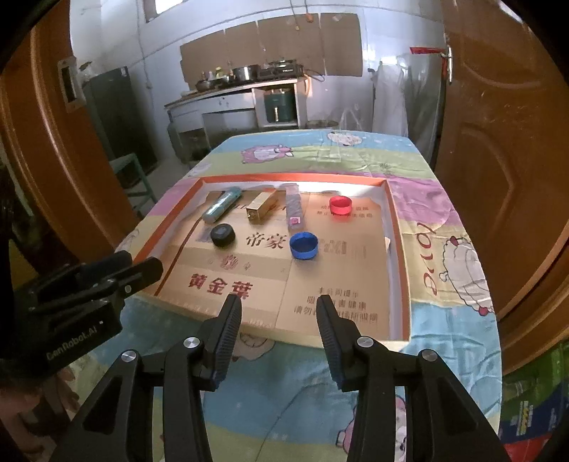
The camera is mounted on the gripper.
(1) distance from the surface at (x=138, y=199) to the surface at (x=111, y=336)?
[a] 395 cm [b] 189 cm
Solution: [b] 189 cm
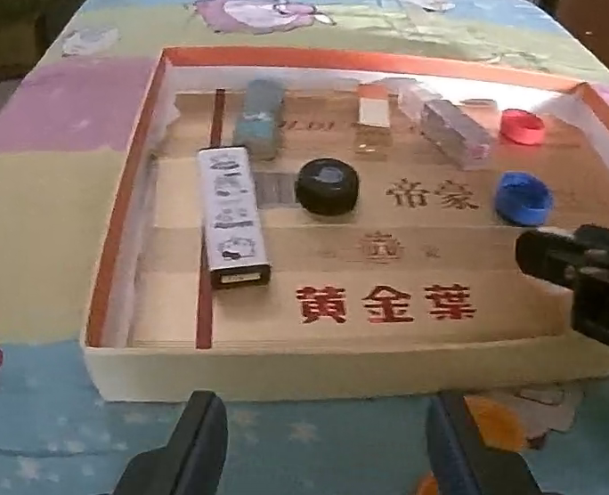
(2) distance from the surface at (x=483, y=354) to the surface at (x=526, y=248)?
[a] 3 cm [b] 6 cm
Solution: [b] 6 cm
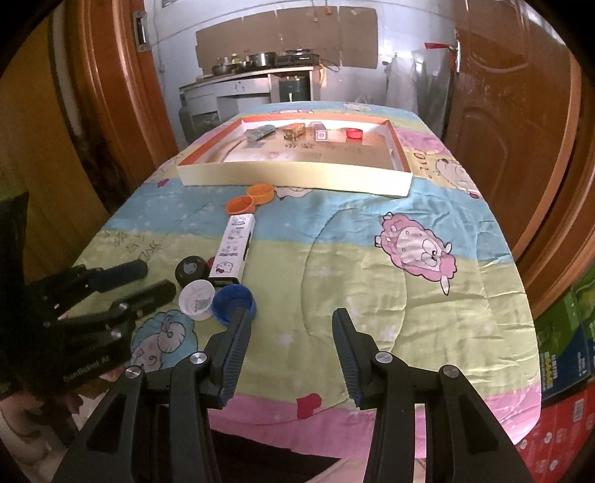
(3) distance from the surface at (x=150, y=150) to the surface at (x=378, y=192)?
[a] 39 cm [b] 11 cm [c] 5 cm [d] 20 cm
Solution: [a] 39 cm
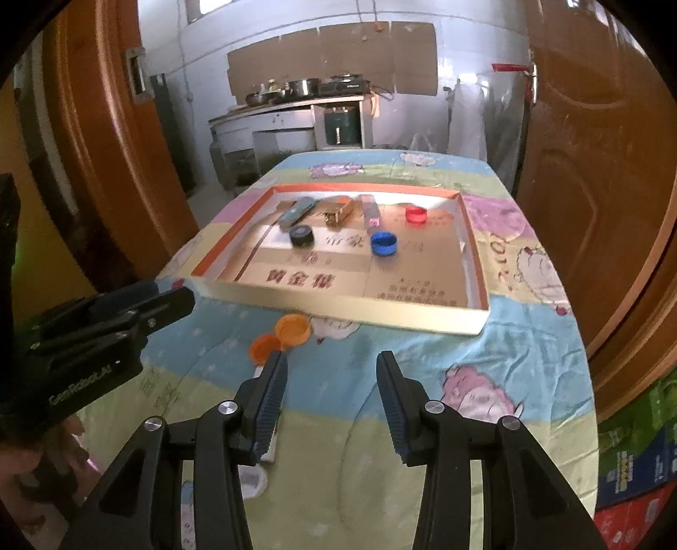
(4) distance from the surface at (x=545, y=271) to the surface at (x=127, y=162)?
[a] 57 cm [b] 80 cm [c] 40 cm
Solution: [a] 57 cm
